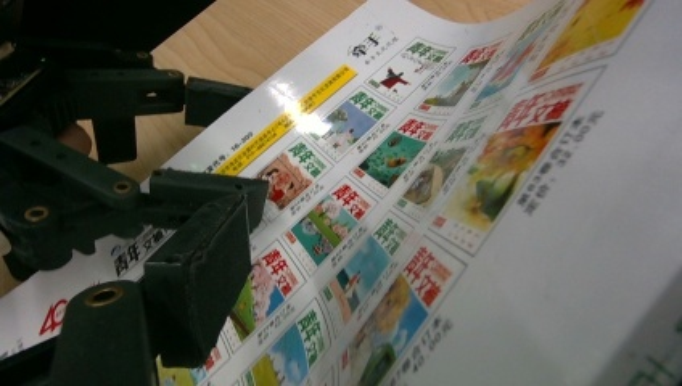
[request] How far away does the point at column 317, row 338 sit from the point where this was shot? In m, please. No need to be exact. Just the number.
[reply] 0.12
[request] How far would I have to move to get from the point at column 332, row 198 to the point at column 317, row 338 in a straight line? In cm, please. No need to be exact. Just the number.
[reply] 5
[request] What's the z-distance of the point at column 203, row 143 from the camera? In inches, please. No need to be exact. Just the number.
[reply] 7
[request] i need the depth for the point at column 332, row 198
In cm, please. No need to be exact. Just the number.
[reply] 14
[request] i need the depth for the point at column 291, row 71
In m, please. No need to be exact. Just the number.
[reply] 0.17
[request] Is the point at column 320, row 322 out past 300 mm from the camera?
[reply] No.
